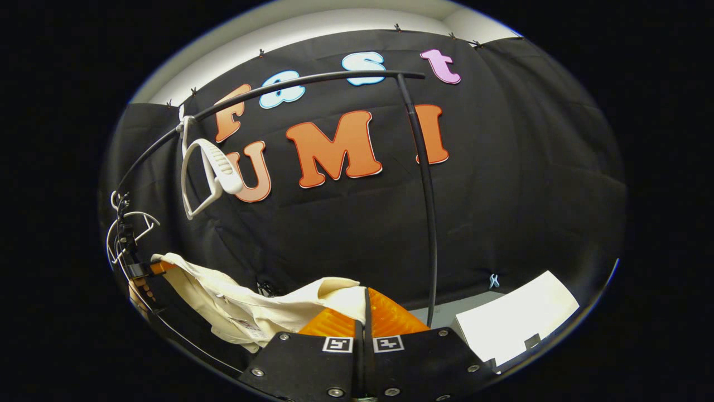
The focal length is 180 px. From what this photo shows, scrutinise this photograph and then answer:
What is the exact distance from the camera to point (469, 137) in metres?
0.71

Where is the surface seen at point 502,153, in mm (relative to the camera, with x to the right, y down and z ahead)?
(801, -325, 717)

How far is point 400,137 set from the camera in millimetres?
724

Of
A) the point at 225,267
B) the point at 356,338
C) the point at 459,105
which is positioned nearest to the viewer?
the point at 356,338

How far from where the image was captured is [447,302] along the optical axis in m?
1.10

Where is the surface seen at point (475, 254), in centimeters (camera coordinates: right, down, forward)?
(75.0, 36.0, 93.1)

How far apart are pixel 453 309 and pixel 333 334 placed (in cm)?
147.1

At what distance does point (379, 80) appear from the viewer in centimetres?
63.2

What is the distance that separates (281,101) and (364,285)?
124.9 centimetres

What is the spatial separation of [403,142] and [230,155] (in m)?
0.87

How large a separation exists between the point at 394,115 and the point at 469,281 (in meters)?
1.32

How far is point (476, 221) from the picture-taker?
0.85 m

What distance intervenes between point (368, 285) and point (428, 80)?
1.36 meters

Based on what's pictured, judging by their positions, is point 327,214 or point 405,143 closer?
point 405,143

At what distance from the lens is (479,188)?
788 mm

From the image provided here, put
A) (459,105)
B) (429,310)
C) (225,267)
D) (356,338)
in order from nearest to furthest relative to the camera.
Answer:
(356,338), (429,310), (459,105), (225,267)

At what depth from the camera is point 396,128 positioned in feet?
2.33

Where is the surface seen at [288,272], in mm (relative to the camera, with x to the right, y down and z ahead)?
(-441, 474, 989)

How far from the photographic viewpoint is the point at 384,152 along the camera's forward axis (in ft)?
2.45

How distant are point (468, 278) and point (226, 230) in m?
1.62

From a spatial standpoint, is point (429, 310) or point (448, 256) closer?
point (429, 310)

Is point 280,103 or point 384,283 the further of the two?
point 384,283

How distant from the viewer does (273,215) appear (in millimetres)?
840
